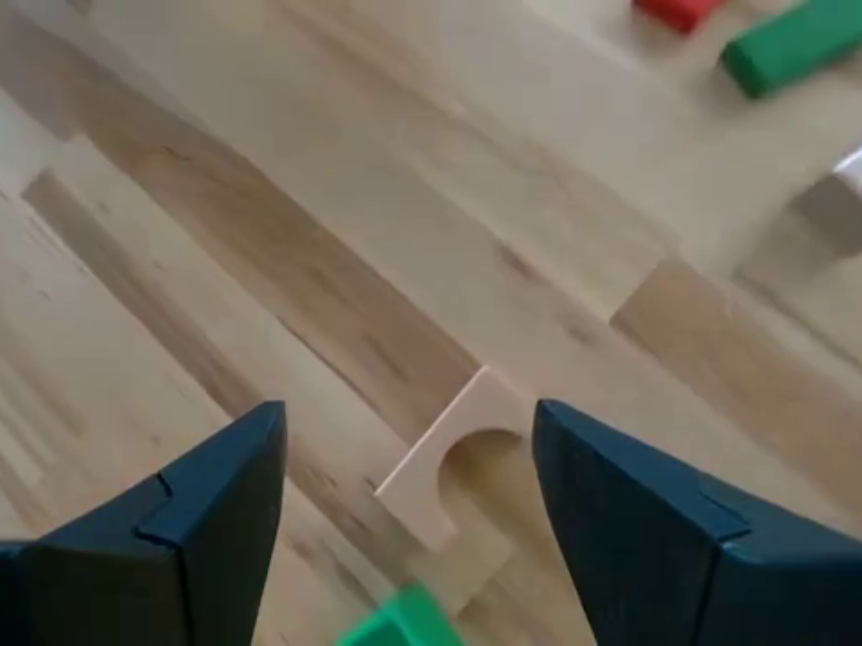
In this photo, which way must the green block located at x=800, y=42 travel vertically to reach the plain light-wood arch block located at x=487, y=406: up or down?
down
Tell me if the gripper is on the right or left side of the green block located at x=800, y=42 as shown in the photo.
left
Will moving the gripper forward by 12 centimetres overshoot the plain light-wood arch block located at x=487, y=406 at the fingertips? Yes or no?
yes
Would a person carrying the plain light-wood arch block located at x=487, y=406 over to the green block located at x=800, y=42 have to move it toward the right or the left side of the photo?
right
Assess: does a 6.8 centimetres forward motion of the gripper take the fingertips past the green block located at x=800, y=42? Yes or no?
no
